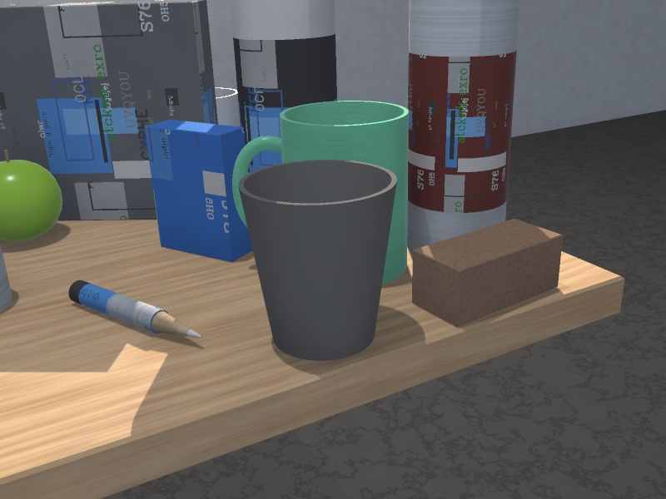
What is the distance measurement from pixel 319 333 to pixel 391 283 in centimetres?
11.7

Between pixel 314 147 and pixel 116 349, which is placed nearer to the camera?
pixel 116 349

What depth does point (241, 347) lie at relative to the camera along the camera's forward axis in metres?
0.414

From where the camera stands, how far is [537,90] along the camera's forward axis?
4.472 meters

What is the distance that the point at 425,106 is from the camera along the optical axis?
1.602 ft

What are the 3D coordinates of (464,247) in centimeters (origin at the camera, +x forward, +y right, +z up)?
(44.6, 8.5, 0.1)

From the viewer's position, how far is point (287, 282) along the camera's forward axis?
376 millimetres

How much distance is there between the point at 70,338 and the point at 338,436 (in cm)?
132.9

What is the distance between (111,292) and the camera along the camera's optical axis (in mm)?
455

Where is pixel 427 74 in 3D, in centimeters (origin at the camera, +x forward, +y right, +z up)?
(47.9, 6.5, 12.1)

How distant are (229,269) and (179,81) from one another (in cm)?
17.5

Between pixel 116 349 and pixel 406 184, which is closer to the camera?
pixel 116 349

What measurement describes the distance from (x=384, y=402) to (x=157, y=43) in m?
1.388

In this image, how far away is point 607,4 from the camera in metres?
4.529

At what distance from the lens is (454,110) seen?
0.478 m

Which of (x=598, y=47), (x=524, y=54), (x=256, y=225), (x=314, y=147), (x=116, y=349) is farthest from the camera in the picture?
(x=598, y=47)

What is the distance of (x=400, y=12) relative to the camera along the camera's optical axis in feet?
12.494

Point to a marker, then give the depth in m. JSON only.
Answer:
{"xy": [127, 309], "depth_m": 0.437}
